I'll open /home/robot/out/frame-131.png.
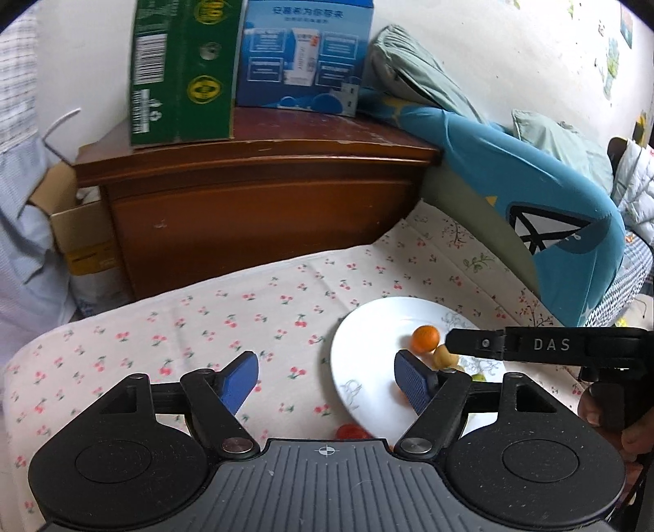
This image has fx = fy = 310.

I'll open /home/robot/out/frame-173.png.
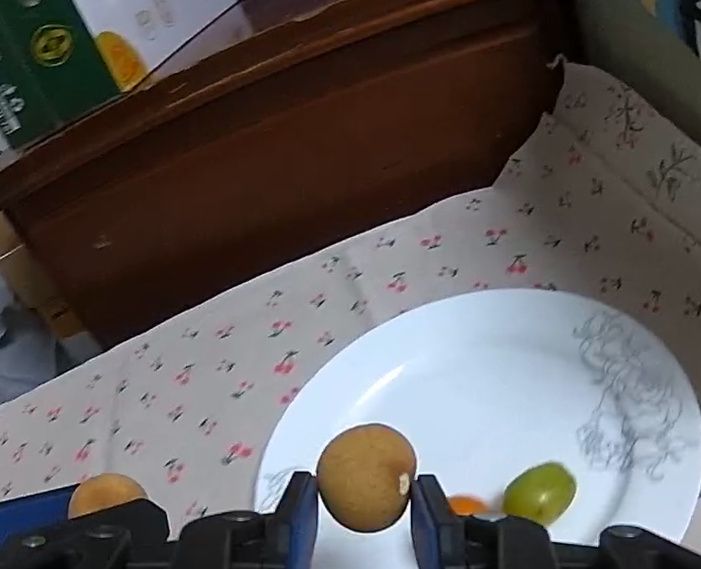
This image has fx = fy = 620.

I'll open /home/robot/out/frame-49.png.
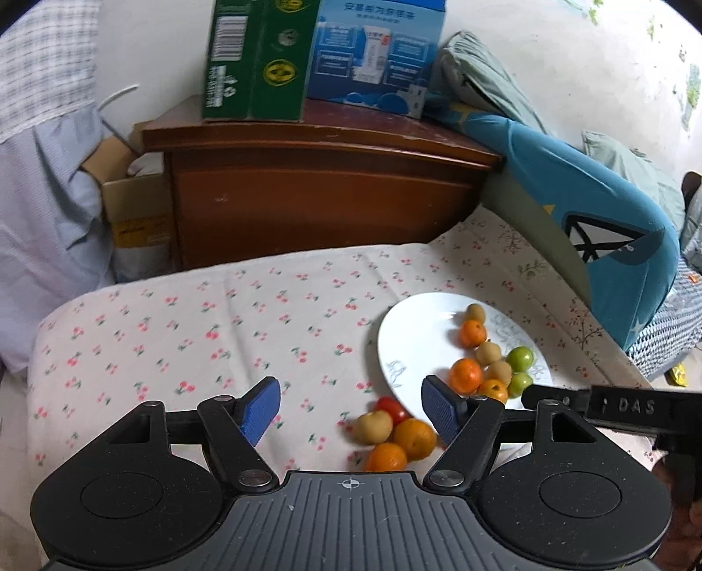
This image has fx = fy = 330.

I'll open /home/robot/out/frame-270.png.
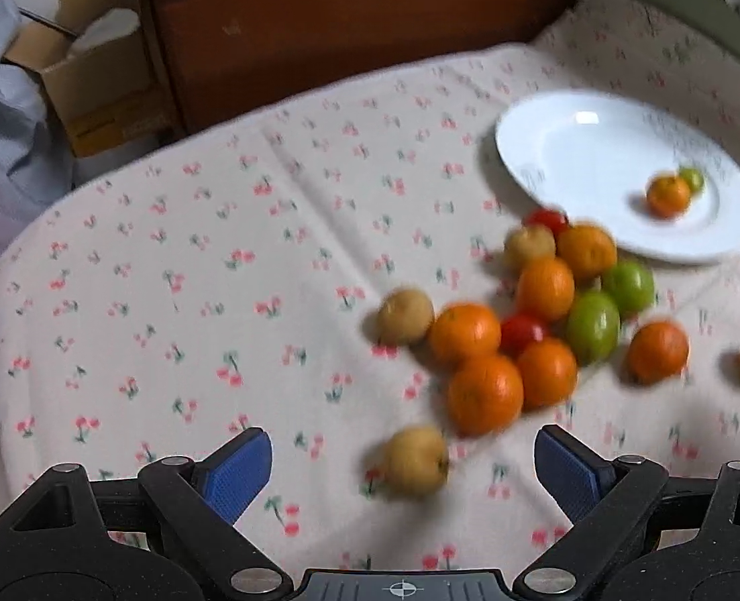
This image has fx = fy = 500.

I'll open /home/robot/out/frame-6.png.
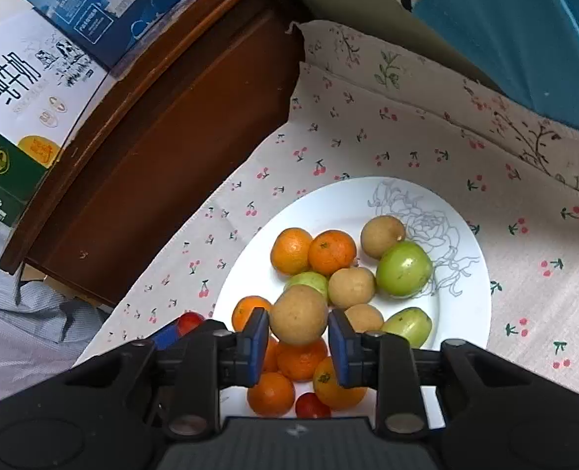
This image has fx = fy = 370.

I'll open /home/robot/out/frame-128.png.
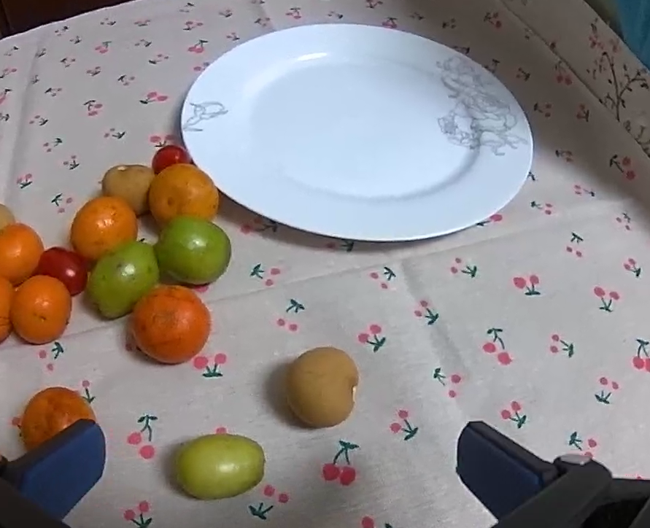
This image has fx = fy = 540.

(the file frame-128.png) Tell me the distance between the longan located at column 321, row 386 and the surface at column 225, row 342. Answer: Somewhere around 5.5 cm.
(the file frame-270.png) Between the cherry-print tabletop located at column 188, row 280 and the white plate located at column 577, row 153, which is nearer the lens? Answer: The nearer one is the cherry-print tabletop.
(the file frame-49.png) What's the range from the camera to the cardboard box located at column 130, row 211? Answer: The camera is 43.9 cm from the cardboard box located at column 130, row 211.
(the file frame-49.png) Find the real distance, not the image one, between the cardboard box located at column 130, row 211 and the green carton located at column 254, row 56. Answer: approx 33.8 cm
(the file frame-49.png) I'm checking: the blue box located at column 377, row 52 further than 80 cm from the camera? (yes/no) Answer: no
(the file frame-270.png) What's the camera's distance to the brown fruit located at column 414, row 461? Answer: 18.2 cm or so.
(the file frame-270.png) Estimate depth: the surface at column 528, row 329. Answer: The surface at column 528, row 329 sits about 22.4 cm away.
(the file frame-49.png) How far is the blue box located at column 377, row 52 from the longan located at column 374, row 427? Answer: I get 59.7 cm.
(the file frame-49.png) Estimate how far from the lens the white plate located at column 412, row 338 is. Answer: Close to 33.6 cm.
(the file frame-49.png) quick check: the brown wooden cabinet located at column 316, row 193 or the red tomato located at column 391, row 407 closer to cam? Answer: I'd say the red tomato.
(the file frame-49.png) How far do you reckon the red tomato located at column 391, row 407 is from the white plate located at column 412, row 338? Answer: It's about 9.7 cm.
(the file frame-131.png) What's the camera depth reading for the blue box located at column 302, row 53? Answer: Somewhere near 44.1 cm.
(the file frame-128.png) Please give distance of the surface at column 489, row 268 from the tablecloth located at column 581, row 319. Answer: Around 5.2 cm.
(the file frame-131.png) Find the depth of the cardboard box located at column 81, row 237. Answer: Estimated at 38.5 cm.
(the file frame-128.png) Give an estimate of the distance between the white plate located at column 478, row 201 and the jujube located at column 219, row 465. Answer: About 17.9 cm, straight-line.
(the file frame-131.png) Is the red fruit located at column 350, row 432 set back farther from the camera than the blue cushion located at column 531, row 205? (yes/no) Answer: no
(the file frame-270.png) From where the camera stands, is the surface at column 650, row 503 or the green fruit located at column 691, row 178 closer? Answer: The surface at column 650, row 503 is closer.
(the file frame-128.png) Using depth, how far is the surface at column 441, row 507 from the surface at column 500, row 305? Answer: Straight line: 10.0 cm.
